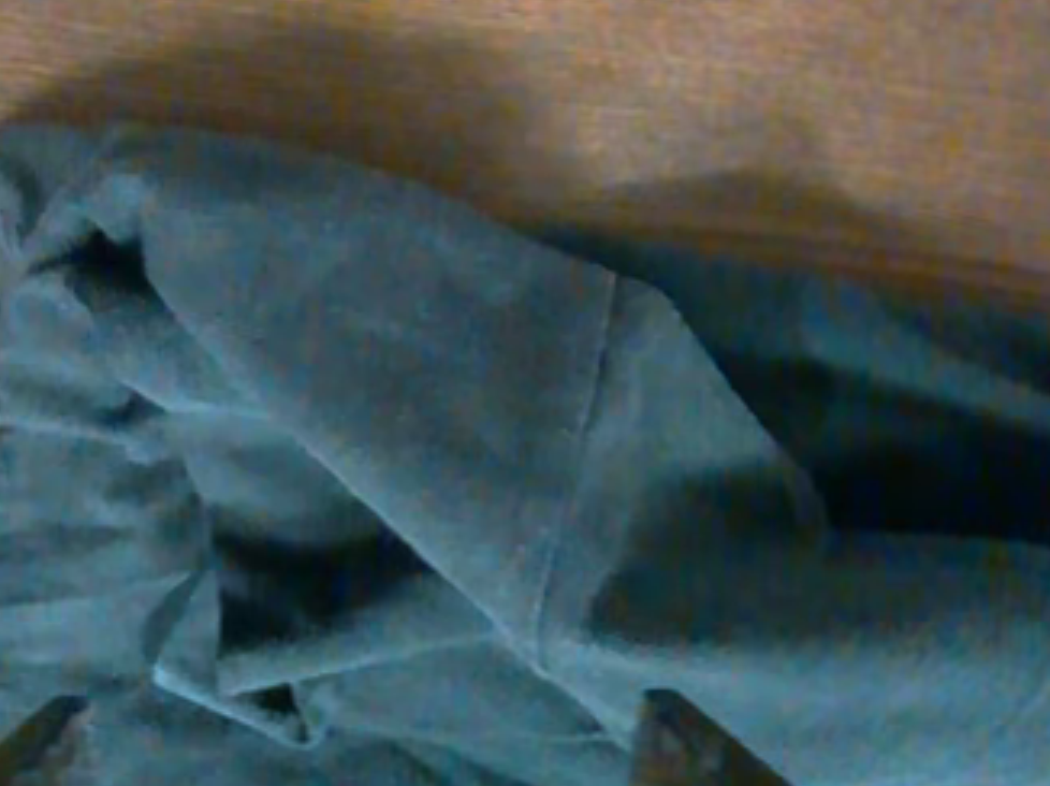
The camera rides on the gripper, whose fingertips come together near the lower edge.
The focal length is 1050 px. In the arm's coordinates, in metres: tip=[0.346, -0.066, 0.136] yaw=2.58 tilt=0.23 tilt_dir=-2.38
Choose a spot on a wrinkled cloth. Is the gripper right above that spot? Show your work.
Wrinkled cloth: pixel (410, 478)
Where the gripper would land: (340, 462)
Gap right in the image ≈ 0.012 m
Gap up in the image ≈ -0.002 m
Image right, in the arm's axes = (cos(yaw), sin(yaw)) = (cos(2.58), sin(2.58)) = (-0.846, 0.533)
Image up, in the arm's axes = (-sin(yaw), cos(yaw)) = (-0.533, -0.846)
Move = gap right * image right + gap up * image up = 0.012 * (-0.846, 0.533) + (-0.002) * (-0.533, -0.846) = (-0.009, 0.008) m
Target = tip + move = (0.346, -0.066) + (-0.009, 0.008) = (0.337, -0.058) m
Distance to move = sqrt((-0.009)^2 + 0.008^2) = 0.012 m
Lined up (within 0.02 m)? 0.012 < 0.02, so yes
